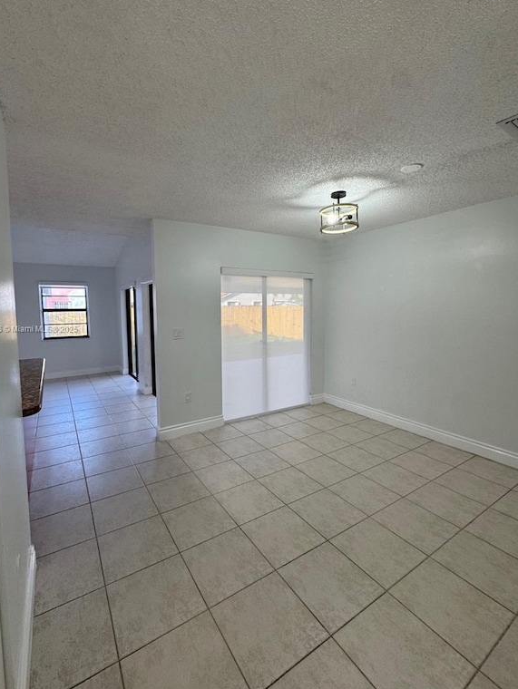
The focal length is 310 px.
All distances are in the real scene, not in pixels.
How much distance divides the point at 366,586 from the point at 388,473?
1273mm

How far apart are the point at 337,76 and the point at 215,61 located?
0.52 meters

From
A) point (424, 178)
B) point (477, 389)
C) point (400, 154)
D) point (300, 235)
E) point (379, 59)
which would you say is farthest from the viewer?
point (300, 235)

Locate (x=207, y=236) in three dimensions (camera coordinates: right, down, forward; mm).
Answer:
(-631, -1318, 3681)

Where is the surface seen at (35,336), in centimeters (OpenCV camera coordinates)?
(-456, -17, 620)

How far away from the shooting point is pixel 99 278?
6.84 meters

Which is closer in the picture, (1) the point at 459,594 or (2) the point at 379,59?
(2) the point at 379,59

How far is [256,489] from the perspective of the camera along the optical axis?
269cm

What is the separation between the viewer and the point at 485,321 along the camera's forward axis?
3130mm

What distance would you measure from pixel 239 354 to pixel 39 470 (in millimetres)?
2437

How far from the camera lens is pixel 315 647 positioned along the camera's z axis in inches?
59.3

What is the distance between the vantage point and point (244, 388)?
428 cm

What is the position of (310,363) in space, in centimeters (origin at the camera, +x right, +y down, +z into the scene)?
(78, 29, 482)

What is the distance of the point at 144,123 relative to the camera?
161 cm

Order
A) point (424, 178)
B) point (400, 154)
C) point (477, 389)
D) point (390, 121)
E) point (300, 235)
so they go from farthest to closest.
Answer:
point (300, 235)
point (477, 389)
point (424, 178)
point (400, 154)
point (390, 121)

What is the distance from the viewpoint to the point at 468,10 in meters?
1.02

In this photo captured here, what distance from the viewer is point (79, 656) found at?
4.73 feet

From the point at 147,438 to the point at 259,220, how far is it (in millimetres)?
2862

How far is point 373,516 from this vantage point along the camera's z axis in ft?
7.79

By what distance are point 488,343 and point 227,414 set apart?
119 inches

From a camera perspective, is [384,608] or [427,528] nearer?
[384,608]

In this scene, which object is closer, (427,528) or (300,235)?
(427,528)

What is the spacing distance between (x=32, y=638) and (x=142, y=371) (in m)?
4.35
